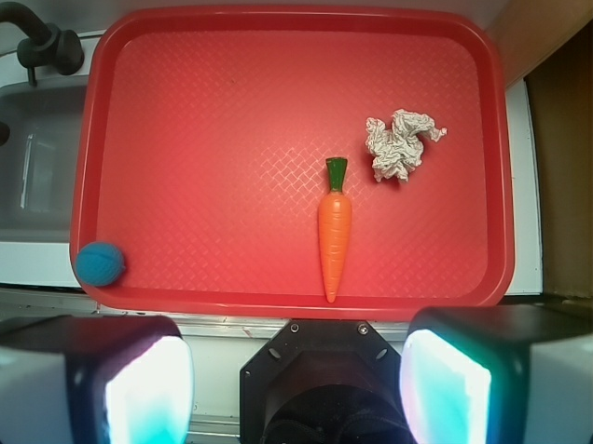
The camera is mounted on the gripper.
Query: Distance of pixel [379, 325] relative to the paper at pixel [399, 143]? Reply in plain English.
Result: The direct distance between the paper at pixel [399, 143] and pixel [379, 325] works out to 17cm.
Query: what is distance between pixel [558, 243] and pixel [448, 225]
Reply in plain English.
Result: Straight-line distance, pixel [558, 243] to pixel [448, 225]: 11cm.
Query: I need to know: is the paper at pixel [399, 143] over 45cm from the camera?
Result: no
Query: How far into the scene is pixel [379, 325], counting from the camera? Reply in plain English.
Result: The depth of pixel [379, 325] is 28cm.
Query: Does pixel [558, 243] lie beyond 40cm of the camera?
Result: no
Query: How far does the camera sit from pixel [511, 47]? Reply in plain English.
Result: From the viewpoint of this photo, pixel [511, 47] is 29cm away.
Query: How far off is pixel [31, 183] from whoever took this picture? Reply in plain English.
Result: From the viewpoint of this photo, pixel [31, 183] is 30cm away.
Query: How far are pixel [511, 47] and pixel [466, 27] from each other? Reply in plain English.
Result: As the crow flies, pixel [511, 47] to pixel [466, 27] is 5cm.
